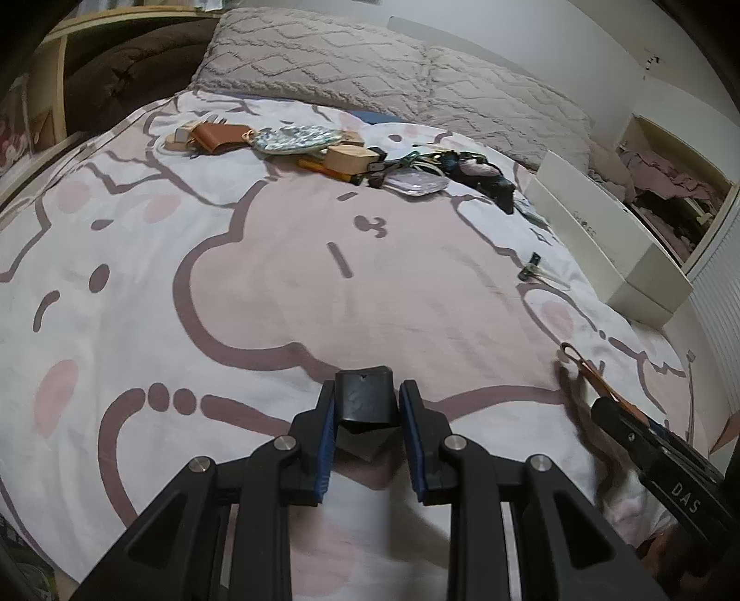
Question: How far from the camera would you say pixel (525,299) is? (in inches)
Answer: 8.6 in or so.

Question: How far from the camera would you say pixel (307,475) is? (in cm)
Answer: I'd say 6.6 cm.

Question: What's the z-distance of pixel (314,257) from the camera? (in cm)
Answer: Its depth is about 18.5 cm.

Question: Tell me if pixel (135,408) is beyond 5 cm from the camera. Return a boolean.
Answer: true

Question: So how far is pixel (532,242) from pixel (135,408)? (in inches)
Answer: Approximately 15.7 in.

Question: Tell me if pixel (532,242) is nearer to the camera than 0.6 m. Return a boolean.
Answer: true

